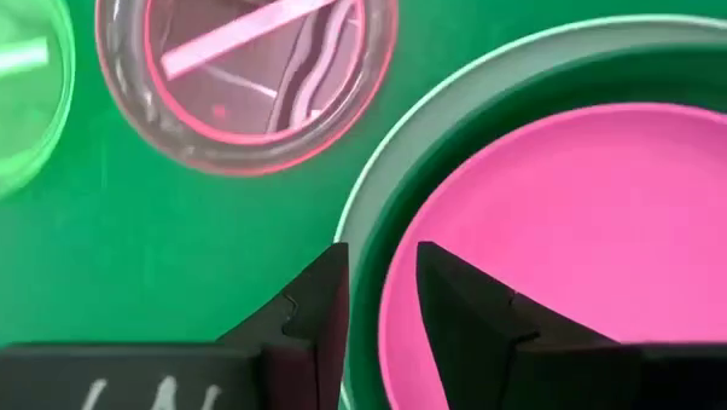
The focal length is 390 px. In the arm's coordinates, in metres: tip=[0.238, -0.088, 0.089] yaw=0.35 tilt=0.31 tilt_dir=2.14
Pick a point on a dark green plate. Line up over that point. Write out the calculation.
Dark green plate: at (370, 247)
Going straight down, the gripper lands at: (377, 225)
Error right in the picture: about -0.004 m
Error up in the picture: about -0.011 m
Picture right, in the arm's axes = (cos(yaw), sin(yaw)) = (cos(0.35), sin(0.35)) = (0.939, 0.343)
Picture up, in the arm's axes = (-sin(yaw), cos(yaw)) = (-0.343, 0.939)
Move = error right * picture right + error up * picture up = -0.004 * (0.939, 0.343) + (-0.011) * (-0.343, 0.939) = (0.000, -0.012) m
New position = tip + move = (0.238, -0.088) + (0.000, -0.012) = (0.238, -0.100) m
Distance to move = sqrt(0.000^2 + (-0.012)^2) = 0.012 m
Lined up already (within 0.02 m)? 0.012 < 0.02, so yes
